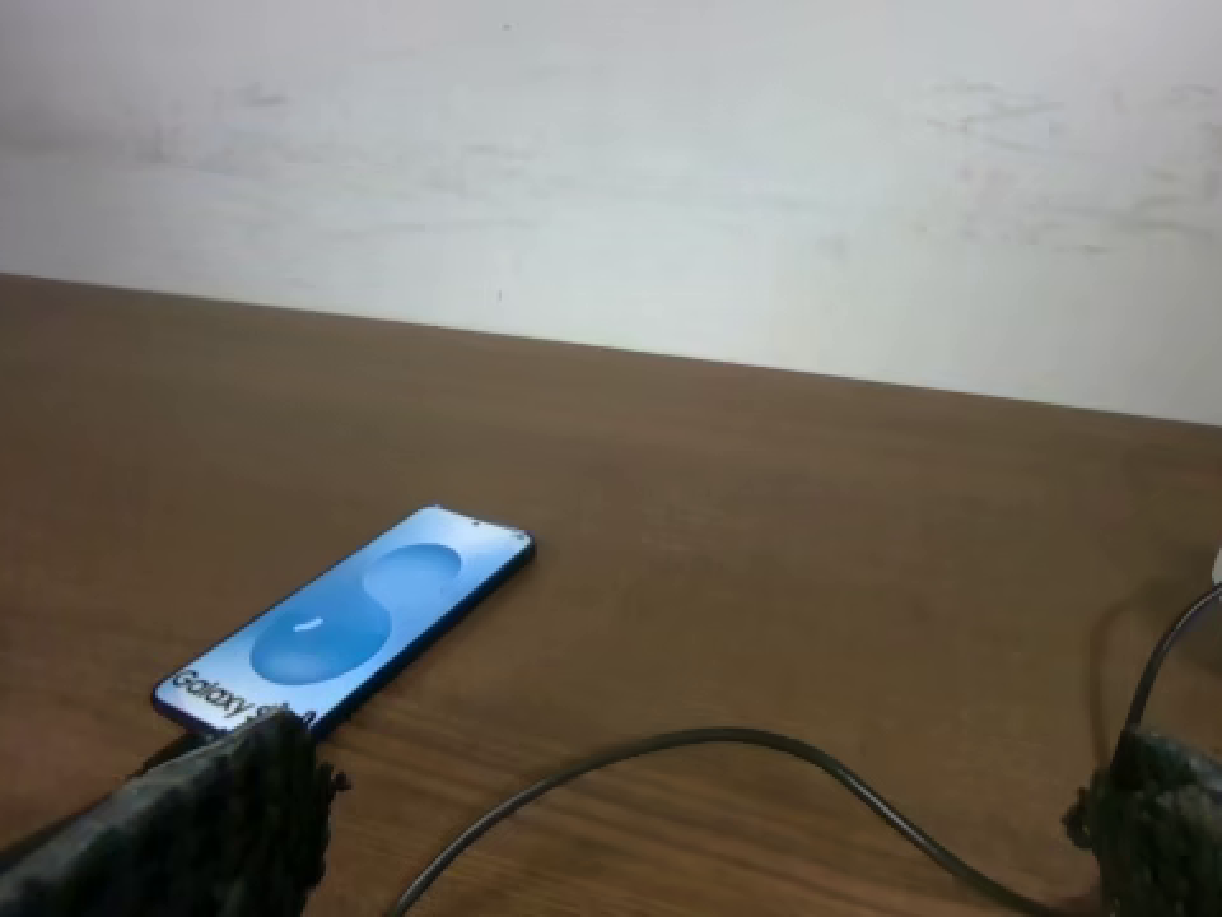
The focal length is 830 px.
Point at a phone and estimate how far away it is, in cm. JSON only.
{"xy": [342, 635], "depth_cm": 34.9}
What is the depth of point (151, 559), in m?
0.404
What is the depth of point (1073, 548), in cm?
43.8
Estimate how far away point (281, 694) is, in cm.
31.9
